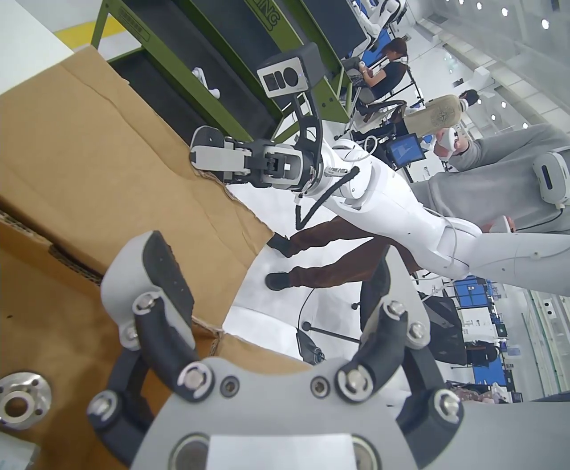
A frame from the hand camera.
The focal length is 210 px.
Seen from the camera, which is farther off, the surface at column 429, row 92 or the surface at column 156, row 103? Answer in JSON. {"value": "surface at column 429, row 92"}
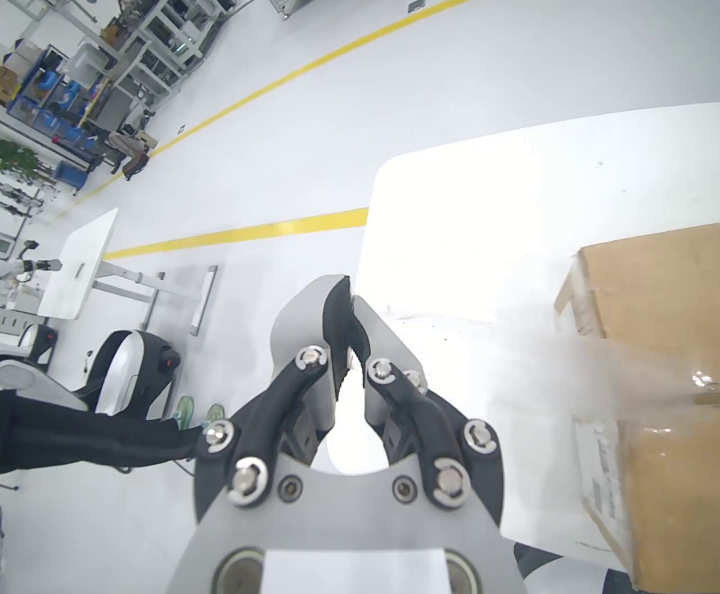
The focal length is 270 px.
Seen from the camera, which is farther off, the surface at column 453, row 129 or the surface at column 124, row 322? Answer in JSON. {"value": "surface at column 124, row 322"}
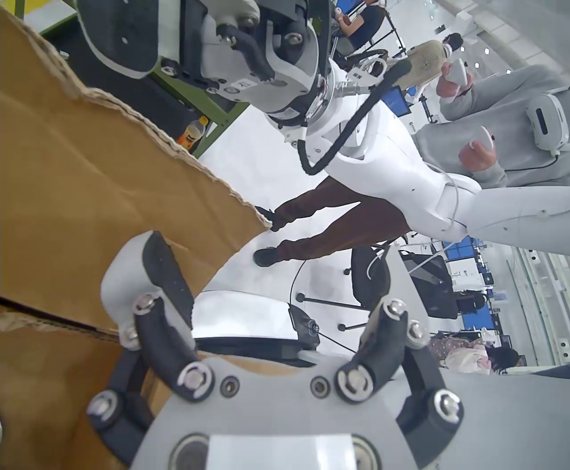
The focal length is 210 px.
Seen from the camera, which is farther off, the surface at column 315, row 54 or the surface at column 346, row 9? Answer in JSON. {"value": "surface at column 346, row 9"}
